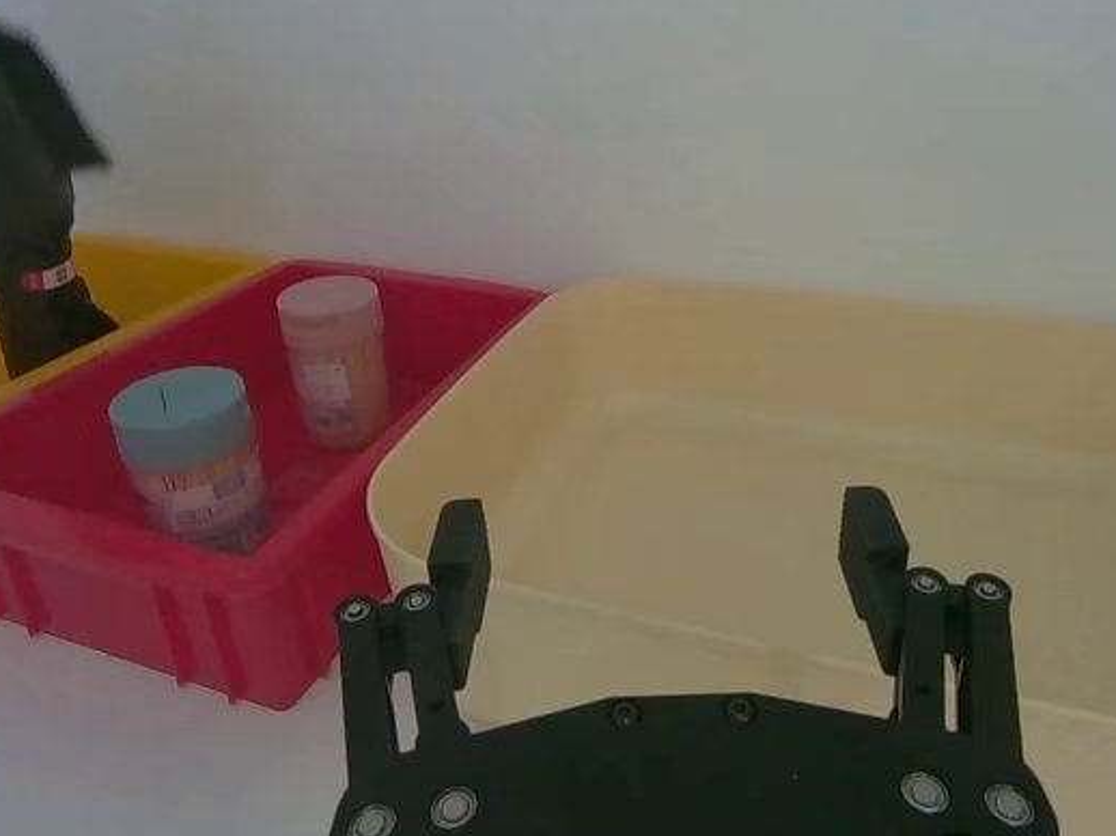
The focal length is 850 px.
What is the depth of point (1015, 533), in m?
0.382
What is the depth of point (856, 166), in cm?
41.6
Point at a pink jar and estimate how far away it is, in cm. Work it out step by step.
Pixel: (332, 315)
Opposite edges: (294, 370), (383, 352)
Size in pixels = √((383 - 294)² + (370 - 352)²) = 91 px
Actual size ≈ 4.4 cm
Depth = focal length × actual size / size in pixels = 850 × 4.4 / 91 = 41.1 cm
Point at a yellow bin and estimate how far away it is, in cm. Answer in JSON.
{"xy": [145, 281], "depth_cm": 54.0}
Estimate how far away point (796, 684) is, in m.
0.204
